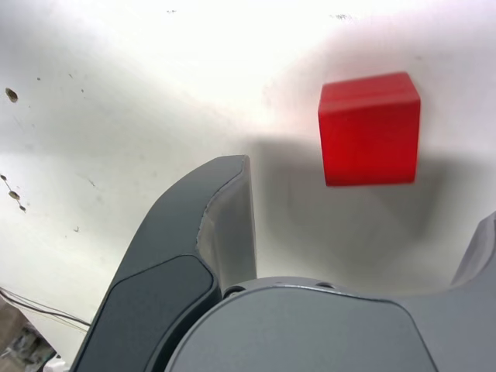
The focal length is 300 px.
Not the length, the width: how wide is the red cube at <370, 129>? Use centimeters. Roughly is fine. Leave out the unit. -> 4
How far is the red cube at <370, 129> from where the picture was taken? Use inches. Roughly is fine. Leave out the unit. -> 5
